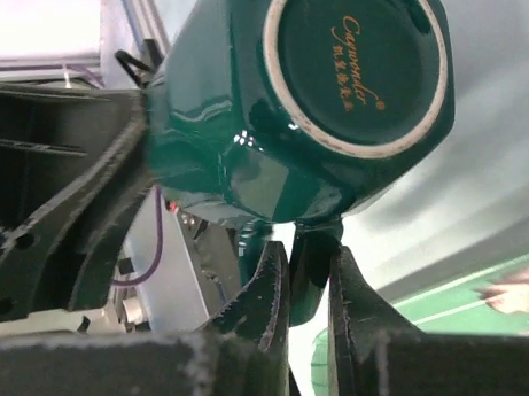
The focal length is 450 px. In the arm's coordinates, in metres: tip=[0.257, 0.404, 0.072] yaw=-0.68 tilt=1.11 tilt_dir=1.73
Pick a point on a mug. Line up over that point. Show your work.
Mug: pixel (302, 88)
Where the gripper would land: (429, 224)
Offset right in the image ~ 0.032 m (as if seen from straight overhead; perspective puts the point's pixel left of the landing spot)
Offset up in the image ~ 0.053 m
Image right, in the arm's axes = (cos(yaw), sin(yaw)) = (cos(-0.68), sin(-0.68)) = (0.778, -0.629)
Image up, in the arm's axes = (-sin(yaw), cos(yaw)) = (0.629, 0.778)
Move = offset right * image right + offset up * image up = 0.032 * (0.778, -0.629) + 0.053 * (0.629, 0.778) = (0.058, 0.021) m
Goal = tip + move = (0.257, 0.404) + (0.058, 0.021) = (0.315, 0.425) m
Length of the move = sqrt(0.058**2 + 0.021**2) = 0.062 m
Lined up to begin with (within 0.02 m)? 0.062 >= 0.02, so no
